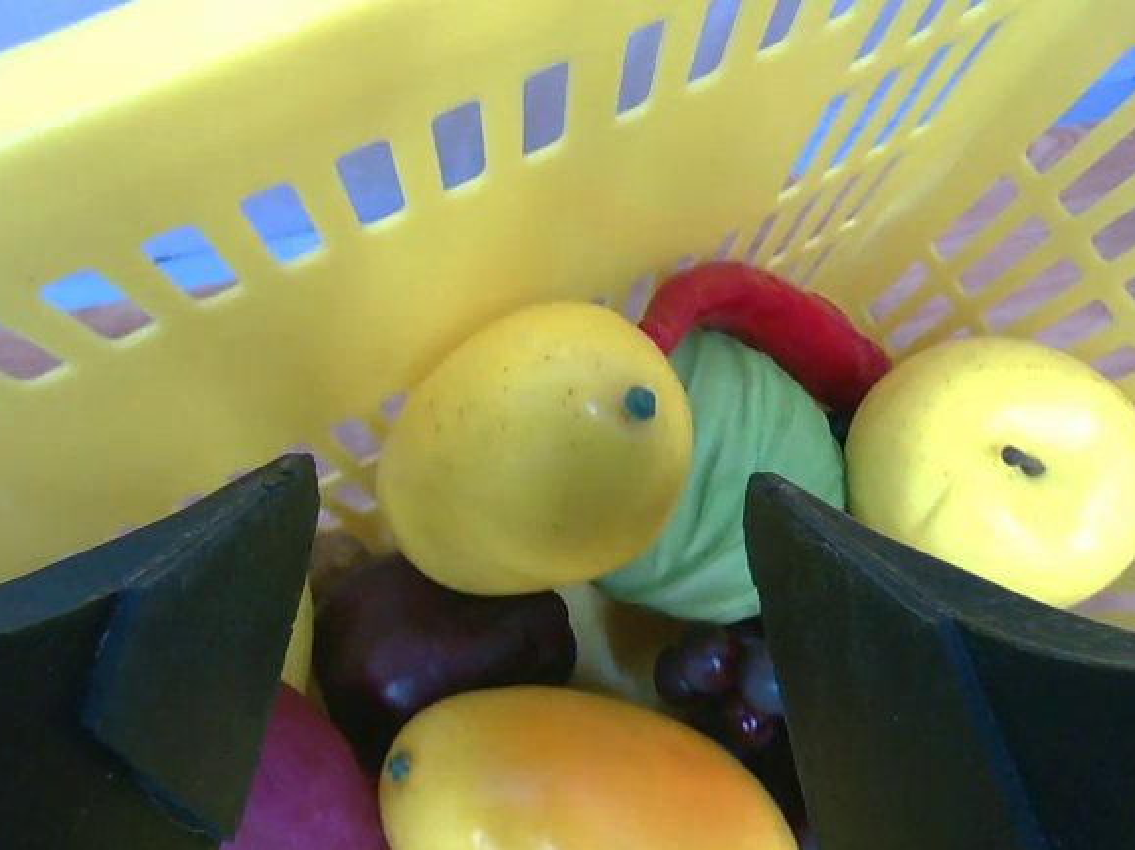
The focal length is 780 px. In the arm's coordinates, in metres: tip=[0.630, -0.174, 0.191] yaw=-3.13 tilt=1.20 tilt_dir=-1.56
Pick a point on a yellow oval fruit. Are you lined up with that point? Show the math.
Yellow oval fruit: at (530, 441)
Spot straight below the gripper: (529, 503)
Error right in the picture ≈ 0.000 m
Error up in the picture ≈ 0.012 m
Picture right, in the arm's axes = (cos(yaw), sin(yaw)) = (cos(-3.13), sin(-3.13)) = (-1.000, -0.012)
Picture up, in the arm's axes = (-sin(yaw), cos(yaw)) = (0.012, -1.000)
Move = error right · picture right + error up · picture up = 0.000 · (-1.000, -0.012) + 0.012 · (0.012, -1.000) = (0.000, -0.012) m
Goal = tip + move = (0.630, -0.174) + (0.000, -0.012) = (0.630, -0.186) m
Distance to move = √(0.000² + (-0.012)²) = 0.012 m
Lined up (within 0.02 m)? 0.012 < 0.02, so yes
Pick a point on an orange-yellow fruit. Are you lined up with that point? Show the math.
Orange-yellow fruit: at (580, 775)
Spot straight below the gripper: (529, 503)
Error right in the picture ≈ 0.013 m
Error up in the picture ≈ -0.060 m
Picture right, in the arm's axes = (cos(yaw), sin(yaw)) = (cos(-3.13), sin(-3.13)) = (-1.000, -0.012)
Picture up, in the arm's axes = (-sin(yaw), cos(yaw)) = (0.012, -1.000)
Move = error right · picture right + error up · picture up = 0.013 · (-1.000, -0.012) + (-0.060) · (0.012, -1.000) = (-0.014, 0.060) m
Goal = tip + move = (0.630, -0.174) + (-0.014, 0.060) = (0.616, -0.114) m
Distance to move = √((-0.014)² + 0.060²) = 0.062 m
Lined up (within 0.02 m)? 0.062 ≥ 0.02, so no
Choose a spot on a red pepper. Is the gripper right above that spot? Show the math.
Red pepper: at (768, 321)
Spot straight below the gripper: (529, 503)
Error right in the picture ≈ 0.072 m
Error up in the picture ≈ 0.067 m
Picture right, in the arm's axes = (cos(yaw), sin(yaw)) = (cos(-3.13), sin(-3.13)) = (-1.000, -0.012)
Picture up, in the arm's axes = (-sin(yaw), cos(yaw)) = (0.012, -1.000)
Move = error right · picture right + error up · picture up = 0.072 · (-1.000, -0.012) + 0.067 · (0.012, -1.000) = (-0.071, -0.068) m
Goal = tip + move = (0.630, -0.174) + (-0.071, -0.068) = (0.559, -0.242) m
Distance to move = √((-0.071)² + (-0.068)²) = 0.098 m
Lined up (within 0.02 m)? 0.098 ≥ 0.02, so no
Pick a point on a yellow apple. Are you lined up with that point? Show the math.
Yellow apple: at (1005, 469)
Spot straight below the gripper: (529, 503)
Error right in the picture ≈ 0.124 m
Error up in the picture ≈ 0.016 m
Picture right, in the arm's axes = (cos(yaw), sin(yaw)) = (cos(-3.13), sin(-3.13)) = (-1.000, -0.012)
Picture up, in the arm's axes = (-sin(yaw), cos(yaw)) = (0.012, -1.000)
Move = error right · picture right + error up · picture up = 0.124 · (-1.000, -0.012) + 0.016 · (0.012, -1.000) = (-0.124, -0.017) m
Goal = tip + move = (0.630, -0.174) + (-0.124, -0.017) = (0.506, -0.191) m
Distance to move = √((-0.124)² + (-0.017)²) = 0.125 m
Lined up (within 0.02 m)? 0.125 ≥ 0.02, so no
